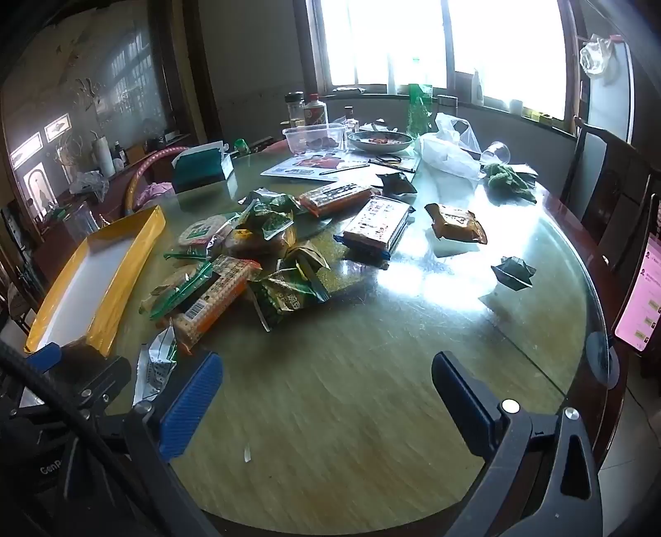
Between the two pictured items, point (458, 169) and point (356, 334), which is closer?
point (356, 334)

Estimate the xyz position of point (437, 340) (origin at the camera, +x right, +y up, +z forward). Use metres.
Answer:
(0.106, -0.058, 0.225)

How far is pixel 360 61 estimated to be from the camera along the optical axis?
1182mm

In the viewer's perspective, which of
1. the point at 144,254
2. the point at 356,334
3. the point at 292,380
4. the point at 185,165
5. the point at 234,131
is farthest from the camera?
the point at 234,131

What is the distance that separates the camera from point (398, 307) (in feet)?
0.848

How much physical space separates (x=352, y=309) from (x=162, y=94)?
1.911m

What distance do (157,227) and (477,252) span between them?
0.511 meters

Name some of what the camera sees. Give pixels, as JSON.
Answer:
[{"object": "dish", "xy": [380, 141]}, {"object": "clear tub", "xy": [313, 138]}]

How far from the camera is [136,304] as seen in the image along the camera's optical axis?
30.0cm

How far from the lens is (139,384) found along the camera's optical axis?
0.169 m

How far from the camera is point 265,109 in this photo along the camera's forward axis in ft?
4.776

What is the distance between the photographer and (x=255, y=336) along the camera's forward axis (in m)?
0.252

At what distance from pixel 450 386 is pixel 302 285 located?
170 mm

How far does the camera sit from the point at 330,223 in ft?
1.150

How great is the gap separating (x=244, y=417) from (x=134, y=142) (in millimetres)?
1659

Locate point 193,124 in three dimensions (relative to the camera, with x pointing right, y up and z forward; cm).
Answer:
(-91.0, 105.8, 132.4)

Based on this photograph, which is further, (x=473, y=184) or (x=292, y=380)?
(x=473, y=184)

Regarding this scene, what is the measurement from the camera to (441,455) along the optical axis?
14.8 centimetres
